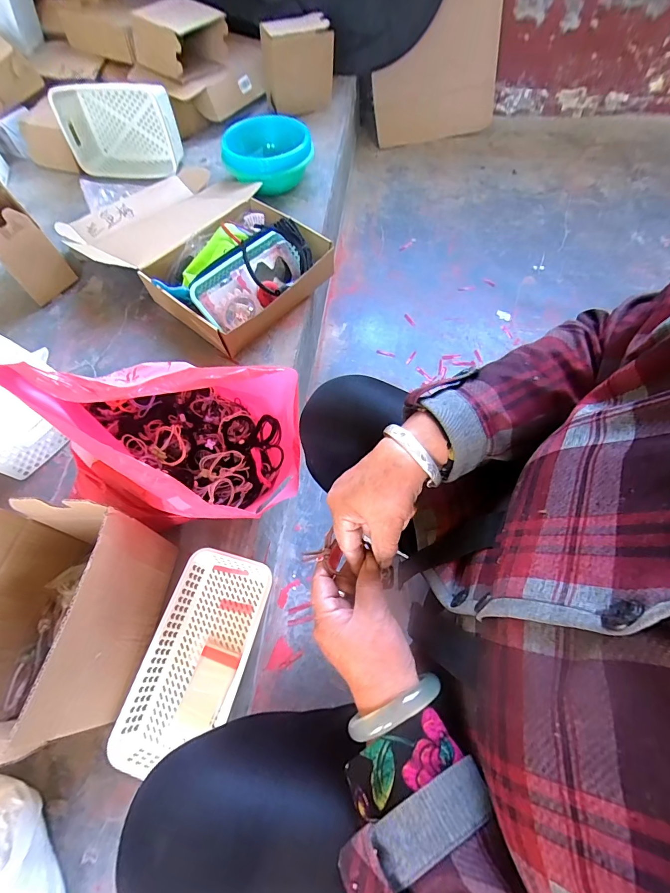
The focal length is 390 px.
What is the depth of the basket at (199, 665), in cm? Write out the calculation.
Endpoints: (239, 556), (141, 780)
True span ≈ 33.7 cm
Apparent span = √((239 − 141)² + (780 − 556)²) = 244 px
Distance = focal length × true span ÷ apparent span = 390 × 33.7 ÷ 244 = 53.9 cm
